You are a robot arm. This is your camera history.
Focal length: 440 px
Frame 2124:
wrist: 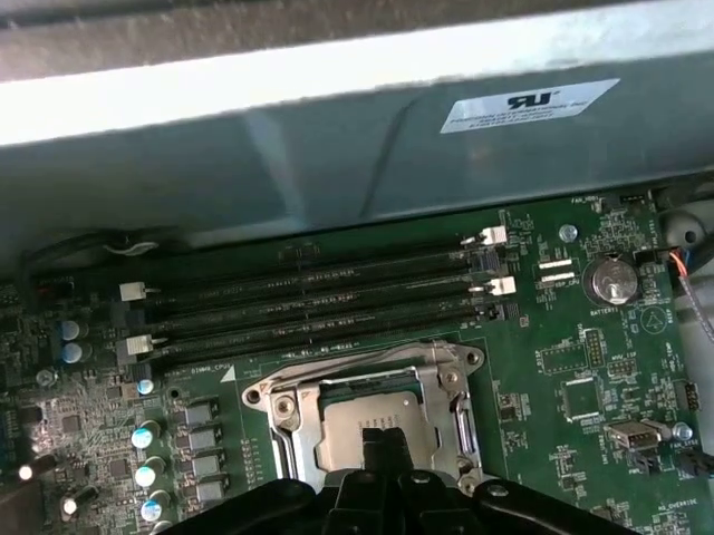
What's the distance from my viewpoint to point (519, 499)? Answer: Roughly 10.1 cm.
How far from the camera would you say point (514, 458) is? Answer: Roughly 18.8 cm.
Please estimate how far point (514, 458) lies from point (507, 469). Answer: Roughly 0.6 cm.
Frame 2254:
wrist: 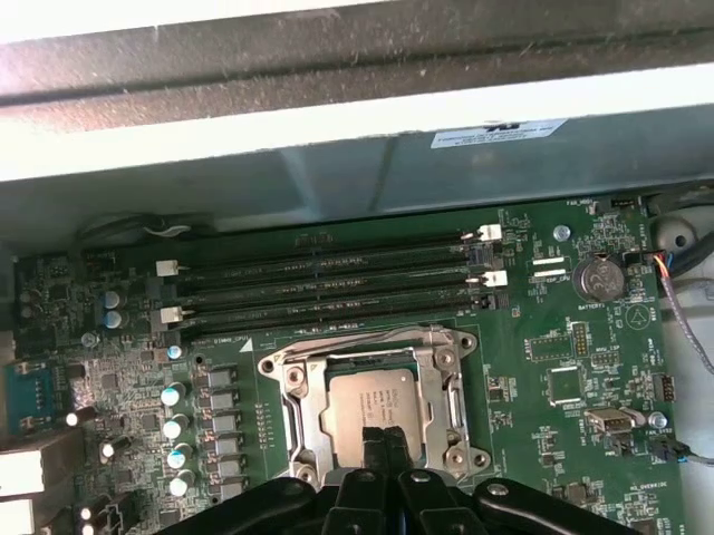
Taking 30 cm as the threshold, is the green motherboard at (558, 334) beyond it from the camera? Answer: Nope.
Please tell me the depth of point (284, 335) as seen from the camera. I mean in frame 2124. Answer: Roughly 18.4 cm.
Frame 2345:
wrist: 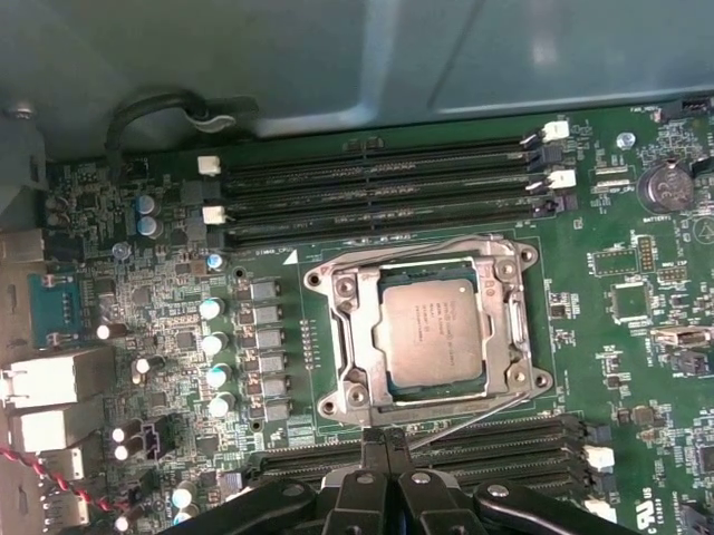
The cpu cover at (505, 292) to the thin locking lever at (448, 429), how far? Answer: Roughly 6.4 cm.
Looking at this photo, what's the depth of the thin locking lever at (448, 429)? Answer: Roughly 19.0 cm.
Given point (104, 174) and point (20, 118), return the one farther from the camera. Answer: Point (104, 174).
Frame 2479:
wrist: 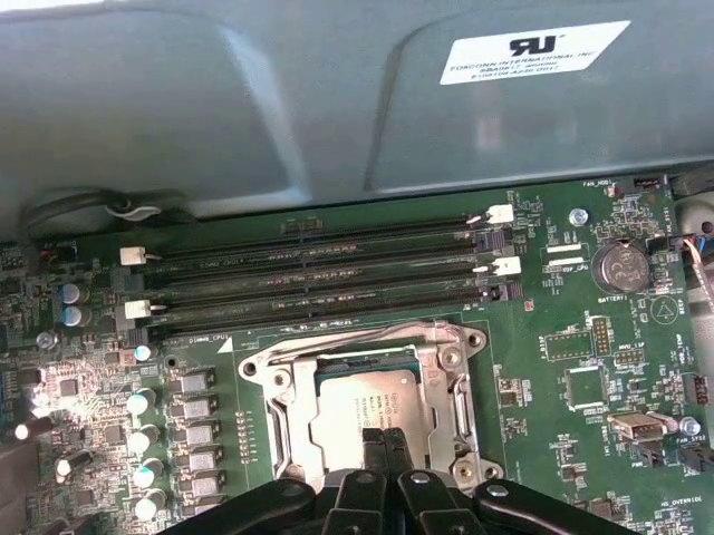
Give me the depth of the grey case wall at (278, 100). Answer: Roughly 9.2 cm.
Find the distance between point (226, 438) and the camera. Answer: Roughly 18.0 cm.
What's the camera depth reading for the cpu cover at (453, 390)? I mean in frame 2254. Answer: Roughly 20.0 cm.
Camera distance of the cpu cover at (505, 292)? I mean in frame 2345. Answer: Roughly 19.1 cm.
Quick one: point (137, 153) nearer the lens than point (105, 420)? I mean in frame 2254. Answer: Yep.
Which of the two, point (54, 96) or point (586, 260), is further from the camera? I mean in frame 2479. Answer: Point (586, 260).
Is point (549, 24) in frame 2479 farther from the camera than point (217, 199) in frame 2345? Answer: Nope.
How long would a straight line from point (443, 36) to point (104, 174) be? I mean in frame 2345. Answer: Roughly 15.2 cm.
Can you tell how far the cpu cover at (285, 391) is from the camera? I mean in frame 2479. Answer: Roughly 17.7 cm.
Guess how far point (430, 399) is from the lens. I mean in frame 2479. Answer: Roughly 17.6 cm.
